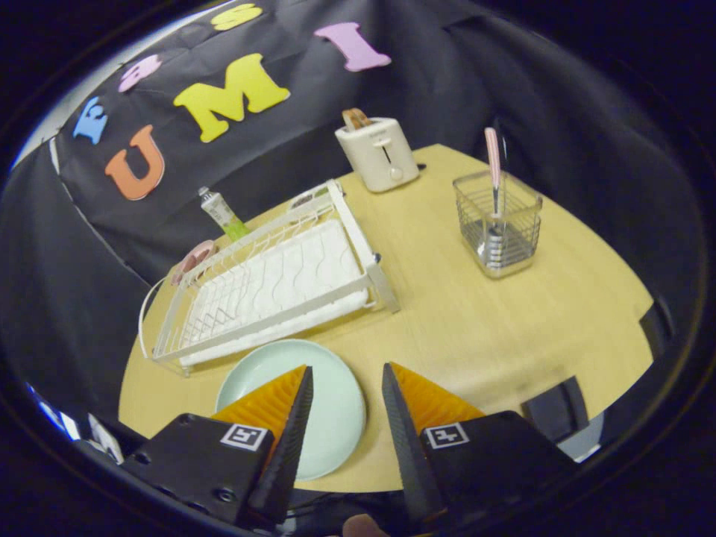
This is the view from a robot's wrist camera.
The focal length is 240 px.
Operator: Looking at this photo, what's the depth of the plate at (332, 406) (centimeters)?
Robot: About 19.8 centimeters.
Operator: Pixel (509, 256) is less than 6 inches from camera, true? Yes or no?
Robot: No
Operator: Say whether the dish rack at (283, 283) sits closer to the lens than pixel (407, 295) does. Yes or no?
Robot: No
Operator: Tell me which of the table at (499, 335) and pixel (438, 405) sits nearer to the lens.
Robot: Pixel (438, 405), it seems.
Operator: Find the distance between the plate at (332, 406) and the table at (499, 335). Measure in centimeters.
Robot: 18.3 centimeters or so.
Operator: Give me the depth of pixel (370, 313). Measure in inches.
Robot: It's roughly 11.0 inches from the lens.
